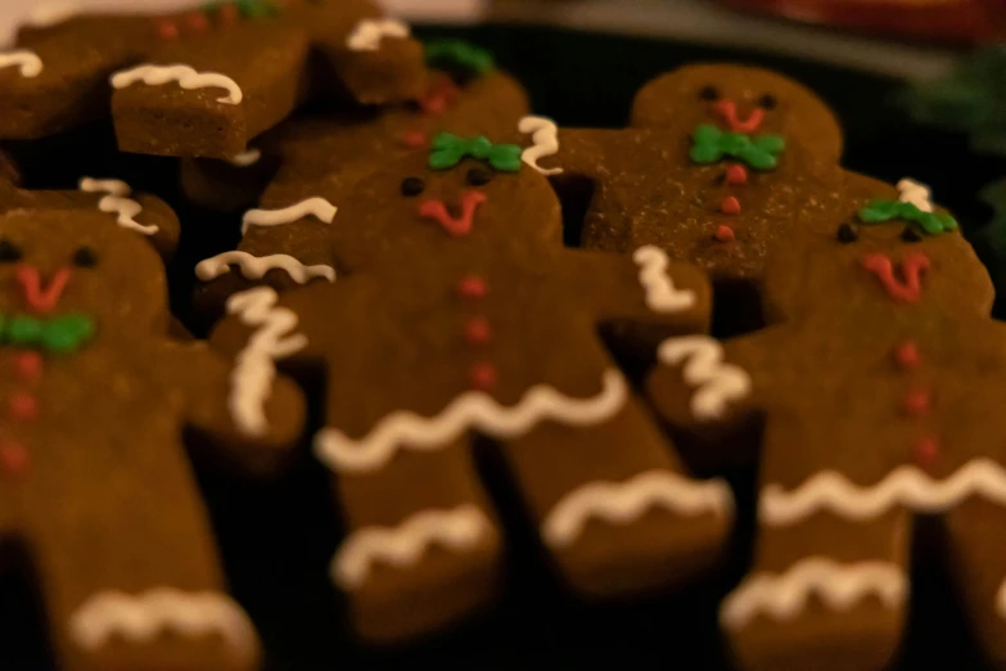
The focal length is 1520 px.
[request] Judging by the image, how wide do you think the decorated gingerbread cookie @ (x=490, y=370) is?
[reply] Roughly 8.3 centimetres.
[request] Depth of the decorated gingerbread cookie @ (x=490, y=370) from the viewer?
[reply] Roughly 27.0 centimetres.
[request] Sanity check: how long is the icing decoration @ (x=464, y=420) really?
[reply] Roughly 5.5 centimetres.
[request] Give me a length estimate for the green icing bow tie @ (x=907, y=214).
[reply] Roughly 1.9 centimetres.
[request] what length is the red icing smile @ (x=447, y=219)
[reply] Roughly 1.3 centimetres.
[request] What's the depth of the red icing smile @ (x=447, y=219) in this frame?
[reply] Roughly 28.8 centimetres.
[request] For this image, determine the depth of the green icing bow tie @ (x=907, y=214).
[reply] Roughly 30.1 centimetres.
